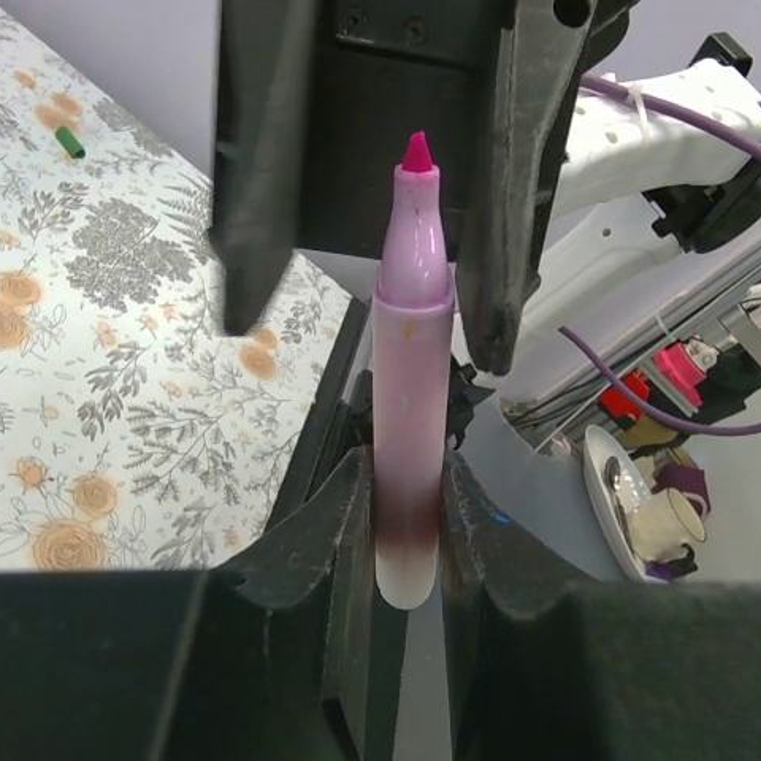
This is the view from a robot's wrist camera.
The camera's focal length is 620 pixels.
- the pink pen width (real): 1.4 cm
